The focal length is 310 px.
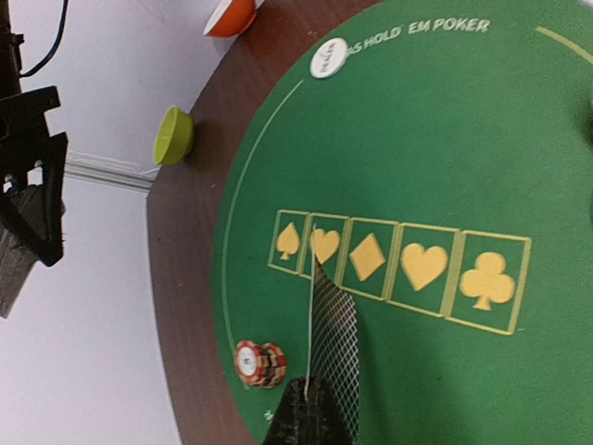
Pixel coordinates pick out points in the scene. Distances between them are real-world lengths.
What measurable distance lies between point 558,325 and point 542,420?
5.5 centimetres

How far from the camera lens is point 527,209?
5.77 inches

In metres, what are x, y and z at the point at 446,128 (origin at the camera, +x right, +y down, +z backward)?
(0.096, -0.071, -0.190)

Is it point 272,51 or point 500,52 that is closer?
point 500,52

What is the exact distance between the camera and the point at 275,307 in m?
0.291

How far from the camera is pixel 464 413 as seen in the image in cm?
15.2

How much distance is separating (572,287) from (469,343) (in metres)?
0.069

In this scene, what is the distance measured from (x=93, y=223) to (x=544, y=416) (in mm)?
786

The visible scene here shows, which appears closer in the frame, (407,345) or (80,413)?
(407,345)

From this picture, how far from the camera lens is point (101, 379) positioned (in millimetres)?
432

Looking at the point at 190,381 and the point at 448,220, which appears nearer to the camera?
the point at 448,220

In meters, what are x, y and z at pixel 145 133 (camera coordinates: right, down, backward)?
(-0.375, -0.231, -0.640)

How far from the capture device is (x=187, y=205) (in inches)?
19.58

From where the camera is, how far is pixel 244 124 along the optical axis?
0.395 meters

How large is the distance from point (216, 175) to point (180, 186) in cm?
15.0

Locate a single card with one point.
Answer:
(332,345)

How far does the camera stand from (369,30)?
251 mm

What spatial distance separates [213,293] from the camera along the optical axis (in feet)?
1.268
